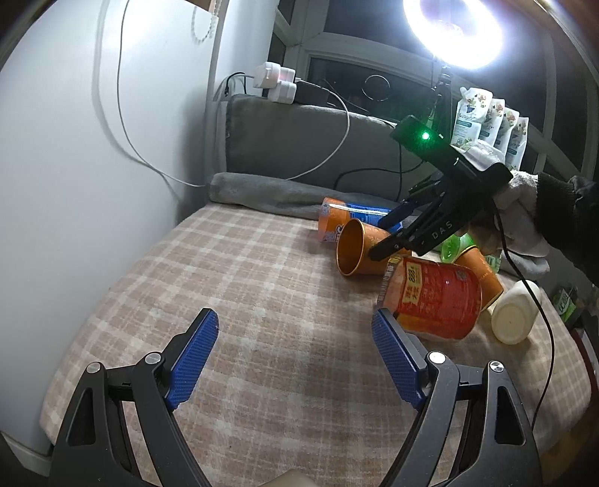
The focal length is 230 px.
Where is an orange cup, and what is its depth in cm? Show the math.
Location: (348, 264)
Edges: (360, 274), (364, 223)
Apparent size = sqrt((364 - 360)^2 + (274 - 223)^2) = 51 px
Actual size: about 6.0 cm
Distance = focal length * actual size / apparent size = 230 * 6.0 / 51 = 27.1 cm
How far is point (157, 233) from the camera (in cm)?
35.1
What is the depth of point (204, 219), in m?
0.351
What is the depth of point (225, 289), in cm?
23.5
